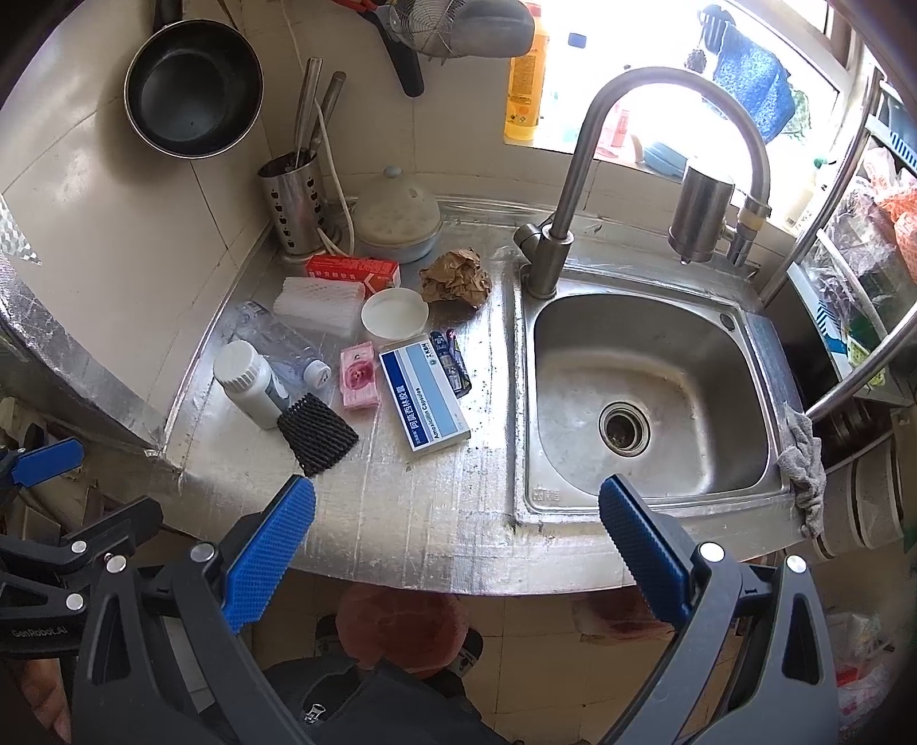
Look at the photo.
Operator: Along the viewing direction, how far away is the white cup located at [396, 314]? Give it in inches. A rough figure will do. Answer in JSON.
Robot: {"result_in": 18}
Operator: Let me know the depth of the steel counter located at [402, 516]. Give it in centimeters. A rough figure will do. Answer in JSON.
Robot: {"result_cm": 35}
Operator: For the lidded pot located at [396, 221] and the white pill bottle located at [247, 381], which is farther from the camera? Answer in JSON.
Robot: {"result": "lidded pot"}
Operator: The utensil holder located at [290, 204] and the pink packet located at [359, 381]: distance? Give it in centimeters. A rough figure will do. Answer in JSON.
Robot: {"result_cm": 30}
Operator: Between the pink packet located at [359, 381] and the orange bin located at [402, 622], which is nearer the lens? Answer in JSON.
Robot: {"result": "pink packet"}
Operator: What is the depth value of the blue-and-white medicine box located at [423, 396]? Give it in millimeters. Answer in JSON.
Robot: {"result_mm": 391}
